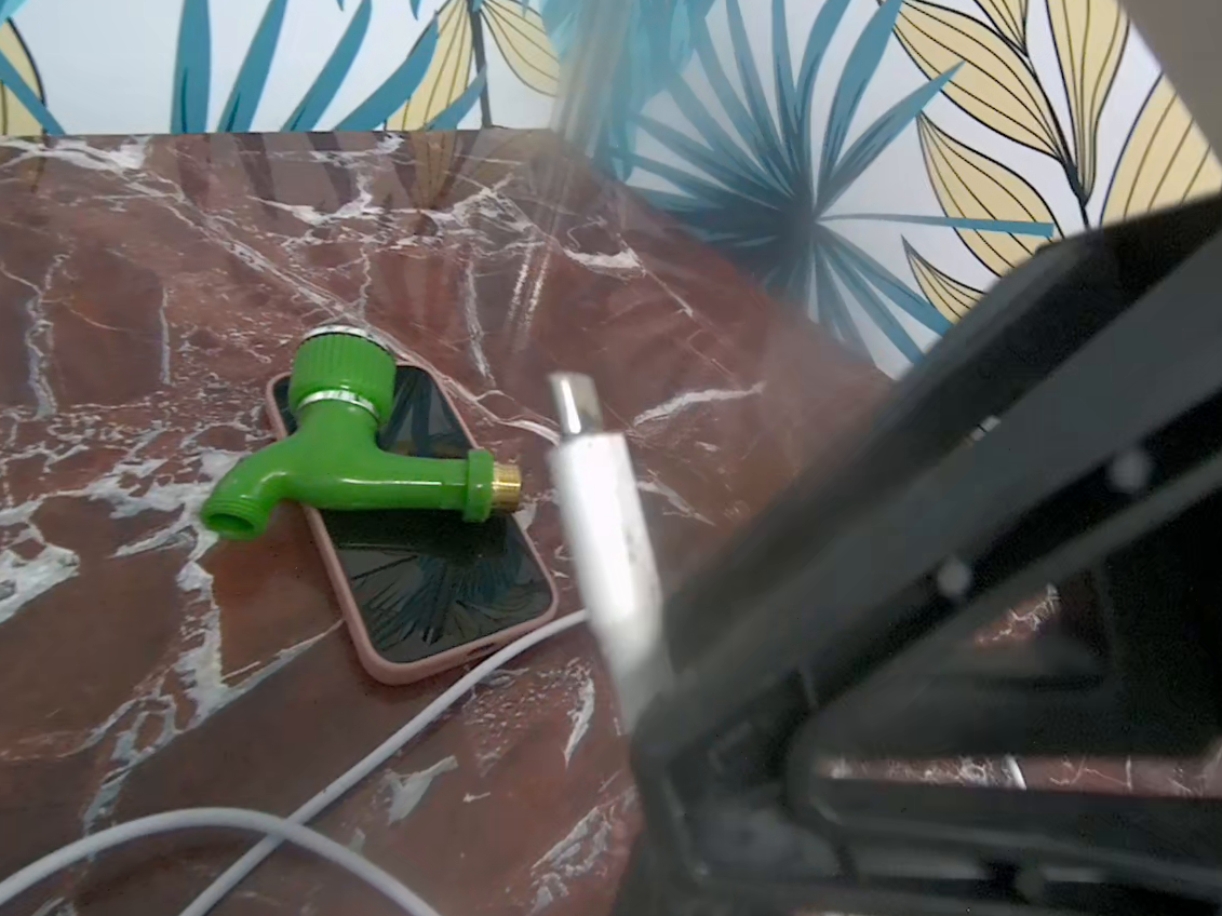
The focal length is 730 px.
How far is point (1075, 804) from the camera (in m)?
0.067
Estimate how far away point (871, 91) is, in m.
0.600
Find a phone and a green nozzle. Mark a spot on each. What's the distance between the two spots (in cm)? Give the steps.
Phone: at (442, 588), depth ~ 27.6 cm
Green nozzle: at (326, 470), depth ~ 26.9 cm
Gap across the image ~ 5.9 cm
Depth gap = 27.6 - 26.9 = 0.7 cm
Distance = sqrt(gap across the image**2 + depth gap**2) = sqrt(5.9**2 + 0.7**2) = 5.9 cm
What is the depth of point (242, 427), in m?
0.306
